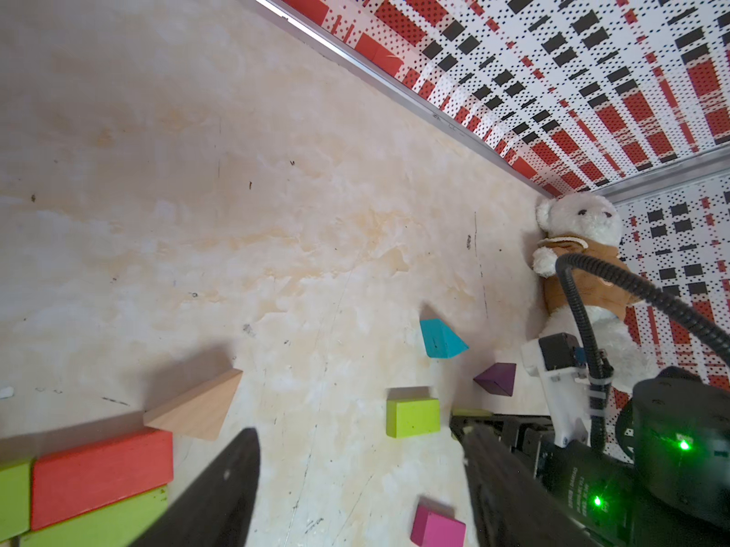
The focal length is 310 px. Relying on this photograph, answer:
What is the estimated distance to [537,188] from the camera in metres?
0.63

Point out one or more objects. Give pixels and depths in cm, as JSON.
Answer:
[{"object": "tan triangle", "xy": [199, 409], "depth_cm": 18.4}]

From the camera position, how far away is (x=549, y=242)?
53.3cm

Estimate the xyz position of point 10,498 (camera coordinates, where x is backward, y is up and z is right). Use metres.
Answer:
(-0.146, -0.100, -0.169)

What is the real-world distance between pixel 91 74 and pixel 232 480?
26.3cm

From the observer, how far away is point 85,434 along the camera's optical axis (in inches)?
6.87

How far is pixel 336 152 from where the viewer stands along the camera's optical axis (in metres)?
0.32

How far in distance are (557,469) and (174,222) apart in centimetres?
34.8

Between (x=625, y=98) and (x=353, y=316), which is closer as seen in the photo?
(x=353, y=316)

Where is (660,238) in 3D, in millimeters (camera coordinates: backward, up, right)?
(-595, 63, 566)

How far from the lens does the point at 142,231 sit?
0.21m

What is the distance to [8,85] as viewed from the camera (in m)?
0.18

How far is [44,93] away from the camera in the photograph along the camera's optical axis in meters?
0.19

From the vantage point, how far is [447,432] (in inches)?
13.55

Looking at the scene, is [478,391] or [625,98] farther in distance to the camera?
[625,98]

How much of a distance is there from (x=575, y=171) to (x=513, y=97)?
24.7 cm

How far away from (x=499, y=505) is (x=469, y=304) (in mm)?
346

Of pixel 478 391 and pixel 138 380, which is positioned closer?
pixel 138 380
